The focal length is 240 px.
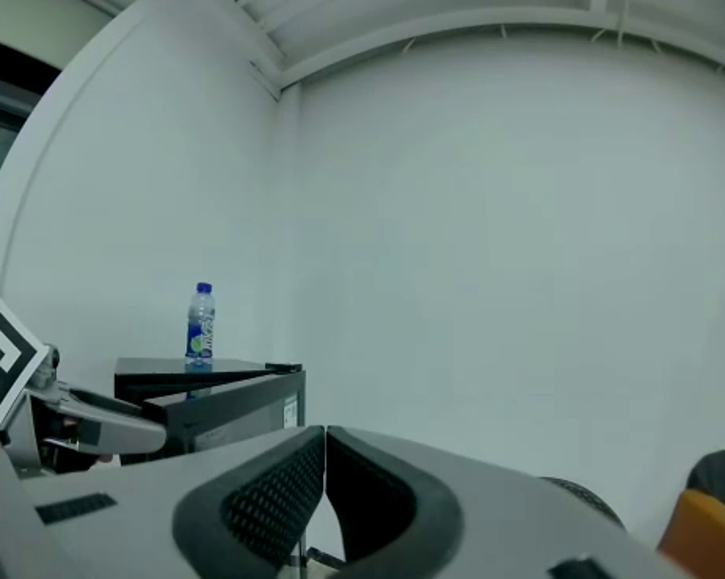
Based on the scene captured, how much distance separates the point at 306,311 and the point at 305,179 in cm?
66.9

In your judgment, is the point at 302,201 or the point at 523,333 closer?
the point at 523,333

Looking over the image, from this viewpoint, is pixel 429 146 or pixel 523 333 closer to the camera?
pixel 523 333

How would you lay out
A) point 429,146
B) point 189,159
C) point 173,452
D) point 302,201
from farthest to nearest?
point 302,201, point 429,146, point 189,159, point 173,452

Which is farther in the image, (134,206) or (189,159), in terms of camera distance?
(189,159)

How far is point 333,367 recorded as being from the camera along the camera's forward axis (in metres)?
0.88

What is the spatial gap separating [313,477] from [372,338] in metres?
0.78

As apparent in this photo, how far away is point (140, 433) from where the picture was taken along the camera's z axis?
0.12 m

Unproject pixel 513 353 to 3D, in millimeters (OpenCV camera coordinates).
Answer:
(477, 190, 676)

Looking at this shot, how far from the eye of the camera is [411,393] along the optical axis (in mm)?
765

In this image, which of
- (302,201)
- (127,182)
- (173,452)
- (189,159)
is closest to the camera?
(173,452)

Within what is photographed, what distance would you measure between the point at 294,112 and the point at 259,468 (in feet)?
5.60

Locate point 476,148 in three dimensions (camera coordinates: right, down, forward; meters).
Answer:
(0.462, -0.565, 0.862)

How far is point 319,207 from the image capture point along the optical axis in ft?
3.47

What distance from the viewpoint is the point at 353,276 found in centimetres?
92.9

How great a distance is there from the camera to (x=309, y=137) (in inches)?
46.98

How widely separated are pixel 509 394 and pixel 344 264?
2.441ft

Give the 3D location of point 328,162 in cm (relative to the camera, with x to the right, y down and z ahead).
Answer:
(-15.3, -62.7, 110.3)

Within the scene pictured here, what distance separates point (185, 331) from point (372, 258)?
0.73 metres

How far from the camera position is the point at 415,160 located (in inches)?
37.16

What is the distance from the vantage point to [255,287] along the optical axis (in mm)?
1022

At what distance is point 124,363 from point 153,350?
24.8cm

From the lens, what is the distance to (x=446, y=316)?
78.1 cm
